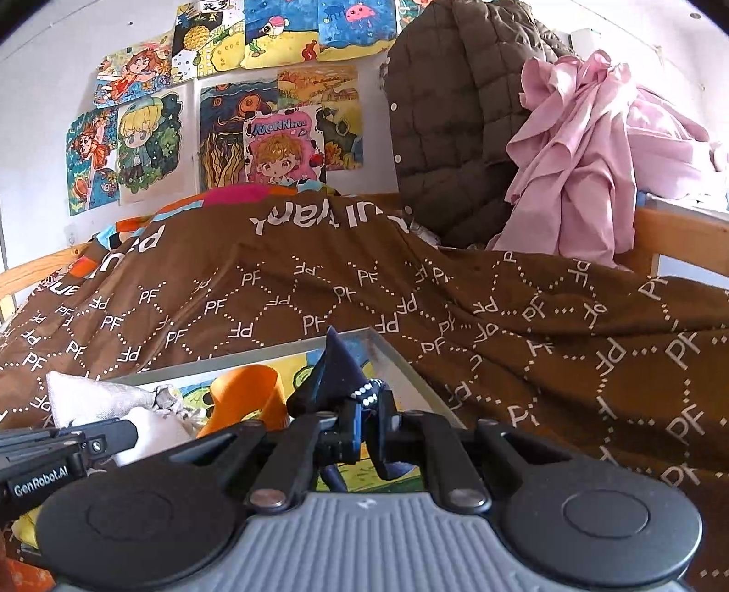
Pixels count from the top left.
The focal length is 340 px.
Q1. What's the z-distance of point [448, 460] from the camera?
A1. approximately 0.067 meters

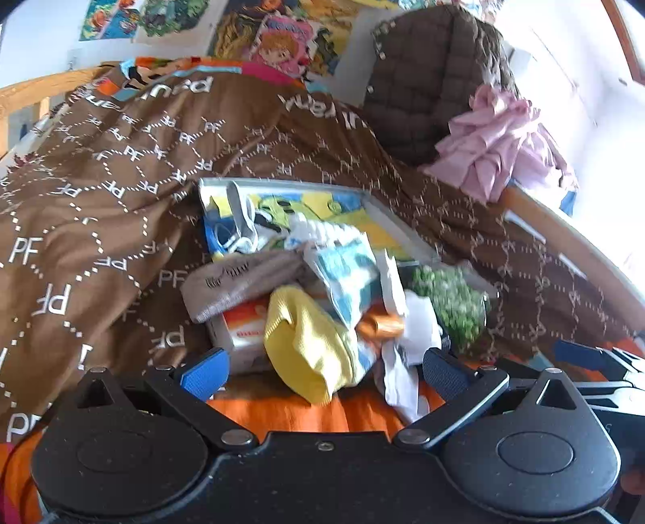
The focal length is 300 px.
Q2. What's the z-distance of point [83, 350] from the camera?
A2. approximately 0.156 meters

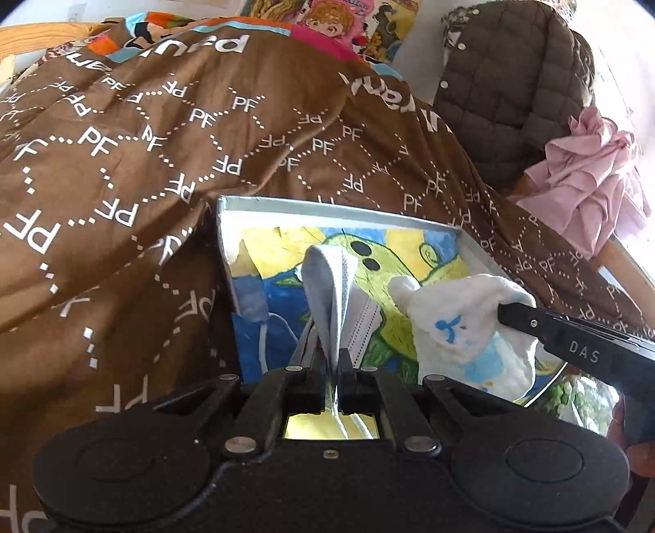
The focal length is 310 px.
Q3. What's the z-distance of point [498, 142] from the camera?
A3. approximately 0.617 meters

